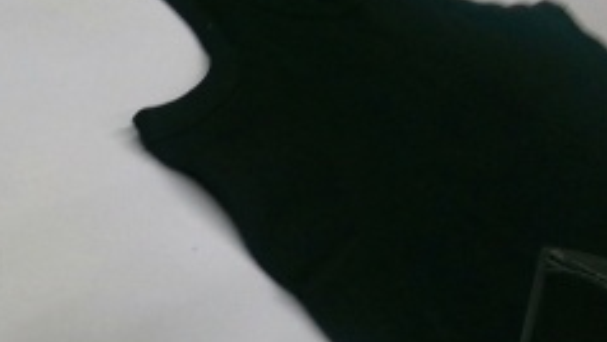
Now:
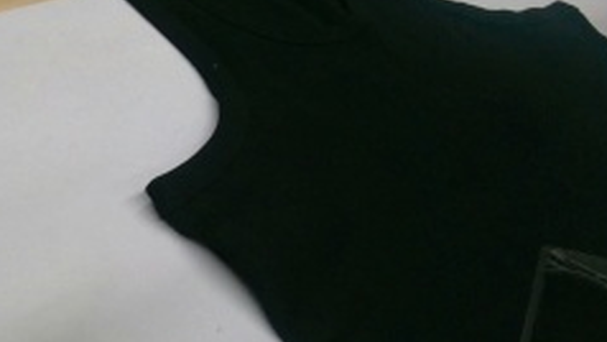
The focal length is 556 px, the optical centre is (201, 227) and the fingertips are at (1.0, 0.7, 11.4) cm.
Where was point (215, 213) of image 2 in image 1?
[200, 149]
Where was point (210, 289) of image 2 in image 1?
[189, 211]
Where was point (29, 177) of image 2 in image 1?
[21, 104]
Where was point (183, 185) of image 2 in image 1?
[171, 120]
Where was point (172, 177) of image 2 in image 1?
[159, 111]
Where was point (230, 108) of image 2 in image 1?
[221, 61]
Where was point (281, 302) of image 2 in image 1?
[259, 230]
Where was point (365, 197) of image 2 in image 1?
[349, 147]
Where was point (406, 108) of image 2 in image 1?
[393, 76]
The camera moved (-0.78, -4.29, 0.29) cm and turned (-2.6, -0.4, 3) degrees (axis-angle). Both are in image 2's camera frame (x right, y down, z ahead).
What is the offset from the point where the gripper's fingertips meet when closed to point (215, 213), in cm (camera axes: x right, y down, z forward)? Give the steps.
Match in image 1: (200, 149)
Lens distortion: small
Corrected for the turn = (200, 149) rotated by (2.6, 0.4, -3) degrees = (199, 123)
Disparity in y = 123 - 213 = -90 px
Pixels from centre = 123 - 227 = -104 px
Depth = (focal length · move down - pixels from centre · move ahead) / disparity = (556 · (-4.29) - (-104) · 0.29) / (-90) = (-2385.24 - (-30.16)) / (-90) = -2355.08 / (-90) = 26.2 cm
Right of the camera = (x - centre x) · depth / focal length = (215 - 201) · 26.2 / 556 = 0.7 cm
Down from the camera = (y - centre y) · depth / focal length = (213 - 227) · 26.2 / 556 = -0.7 cm
Offset = (right, down, depth) - fingertips = (0.7, -0.7, 26.2) - (1.0, 0.7, 11.4) = (-0.3, -1.4, 14.8) cm
Between the fingers? no
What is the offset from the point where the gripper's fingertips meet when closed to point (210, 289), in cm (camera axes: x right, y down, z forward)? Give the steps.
Match in image 1: (189, 211)
Lens distortion: small
Corrected for the turn = (189, 211) rotated by (2.6, 0.4, -3) degrees = (191, 186)
Disparity in y = 186 - 289 = -103 px
Pixels from centre = 186 - 227 = -41 px
Depth = (focal length · move down - pixels from centre · move ahead) / disparity = (556 · (-4.29) - (-41) · 0.29) / (-103) = (-2385.24 - (-11.89)) / (-103) = -2373.35 / (-103) = 23.0 cm
Right of the camera = (x - centre x) · depth / focal length = (210 - 201) · 23.0 / 556 = 0.4 cm
Down from the camera = (y - centre y) · depth / focal length = (289 - 227) · 23.0 / 556 = 2.6 cm
Offset = (right, down, depth) - fingertips = (0.4, 2.6, 23.0) - (1.0, 0.7, 11.4) = (-0.6, 1.9, 11.6) cm
Between the fingers? no
